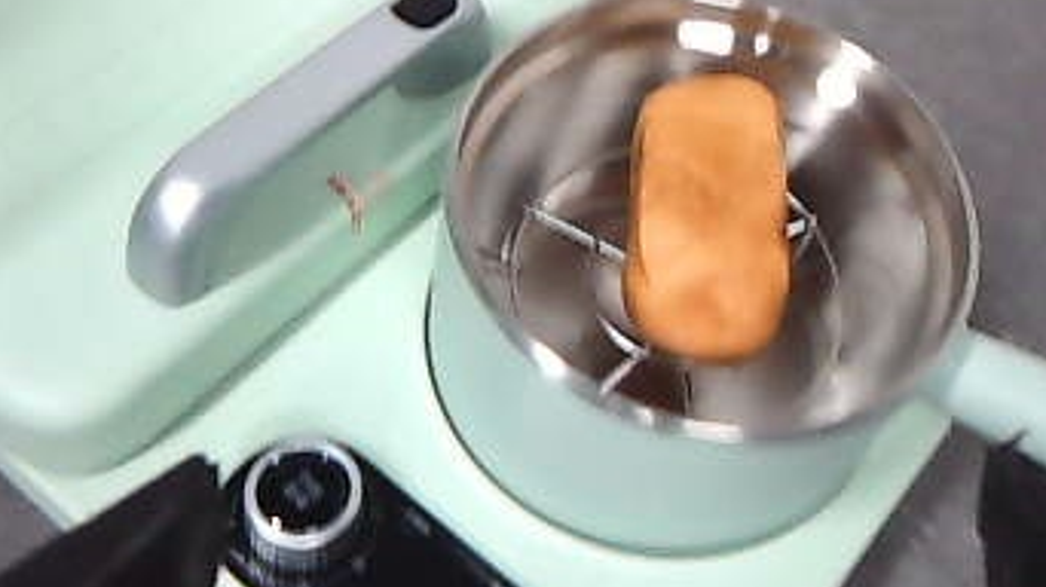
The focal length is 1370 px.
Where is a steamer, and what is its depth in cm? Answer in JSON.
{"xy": [649, 463], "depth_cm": 36.9}
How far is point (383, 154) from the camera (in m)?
0.447
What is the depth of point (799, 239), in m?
0.442
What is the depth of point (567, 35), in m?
0.426
